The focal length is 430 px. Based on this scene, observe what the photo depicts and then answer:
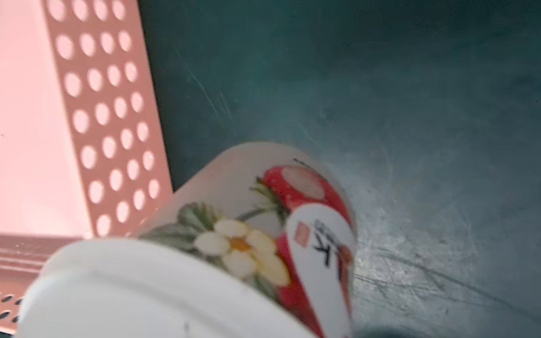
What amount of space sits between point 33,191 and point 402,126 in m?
0.230

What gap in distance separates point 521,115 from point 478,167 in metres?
0.023

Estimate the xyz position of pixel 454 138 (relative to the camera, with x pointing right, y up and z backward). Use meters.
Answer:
(0.069, 0.012, -0.195)

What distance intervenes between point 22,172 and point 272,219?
0.248m

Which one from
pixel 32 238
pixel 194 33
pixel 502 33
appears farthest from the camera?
pixel 32 238

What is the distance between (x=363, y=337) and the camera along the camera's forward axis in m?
0.228

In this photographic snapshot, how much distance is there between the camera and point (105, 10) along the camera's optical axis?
0.589ft

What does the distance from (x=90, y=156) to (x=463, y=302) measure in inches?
6.64

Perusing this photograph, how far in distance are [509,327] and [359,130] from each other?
9.5 centimetres

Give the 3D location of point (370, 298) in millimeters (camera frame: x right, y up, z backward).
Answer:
(43, -56, -222)

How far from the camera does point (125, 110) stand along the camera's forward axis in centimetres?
19.3

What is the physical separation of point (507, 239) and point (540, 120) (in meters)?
0.045

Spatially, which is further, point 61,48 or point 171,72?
point 171,72

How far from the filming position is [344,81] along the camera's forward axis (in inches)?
7.84

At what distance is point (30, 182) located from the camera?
0.879 ft

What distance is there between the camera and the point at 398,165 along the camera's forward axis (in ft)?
0.665

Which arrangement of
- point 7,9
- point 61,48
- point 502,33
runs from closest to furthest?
1. point 61,48
2. point 502,33
3. point 7,9

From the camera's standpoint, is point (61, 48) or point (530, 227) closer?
point (61, 48)

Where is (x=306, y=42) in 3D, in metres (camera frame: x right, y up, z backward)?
(0.014, 0.053, -0.199)

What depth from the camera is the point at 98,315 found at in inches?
2.34

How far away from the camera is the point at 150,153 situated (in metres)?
0.215

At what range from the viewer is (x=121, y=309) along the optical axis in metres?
0.060

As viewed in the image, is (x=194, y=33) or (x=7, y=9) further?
(x=7, y=9)
